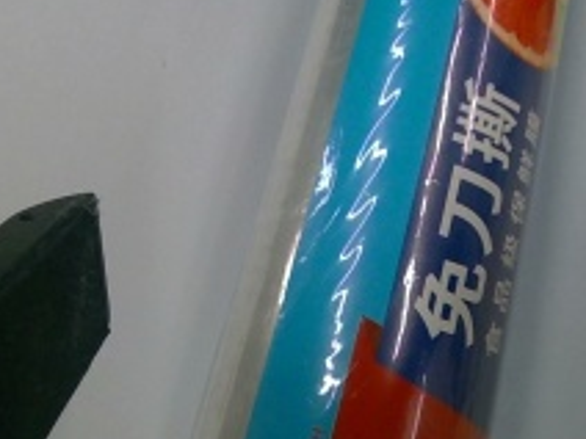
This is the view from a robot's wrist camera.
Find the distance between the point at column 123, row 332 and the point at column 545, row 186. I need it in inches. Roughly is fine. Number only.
5
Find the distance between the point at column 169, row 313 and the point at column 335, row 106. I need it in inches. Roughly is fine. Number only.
3
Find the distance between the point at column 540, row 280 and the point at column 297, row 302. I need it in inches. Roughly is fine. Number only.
3
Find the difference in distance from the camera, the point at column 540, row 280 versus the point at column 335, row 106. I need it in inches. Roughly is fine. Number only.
1
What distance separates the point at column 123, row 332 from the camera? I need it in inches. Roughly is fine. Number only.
7
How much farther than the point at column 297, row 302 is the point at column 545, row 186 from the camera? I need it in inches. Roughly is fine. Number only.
2
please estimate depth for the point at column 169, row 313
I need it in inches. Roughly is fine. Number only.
7
